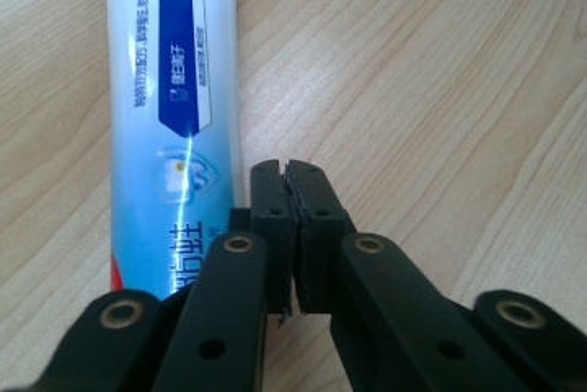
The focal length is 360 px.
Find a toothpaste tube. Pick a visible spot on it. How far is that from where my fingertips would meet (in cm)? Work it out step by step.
Where the fingertips would meet: at (276, 180), depth ~ 10.8 cm
Toothpaste tube: at (173, 36), depth ~ 10.6 cm
Forward = object depth - fingertip depth = 10.6 - 10.8 = -0.2 cm
Right of the fingertips ~ -3.1 cm
Down from the fingertips ~ -4.3 cm
Distance = sqrt(forward**2 + right**2 + down**2) = sqrt((-0.2)**2 + (-3.1)**2 + (-4.3)**2) = 5.3 cm
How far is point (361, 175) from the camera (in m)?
0.13
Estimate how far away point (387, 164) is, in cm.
13.4
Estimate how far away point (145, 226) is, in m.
0.10
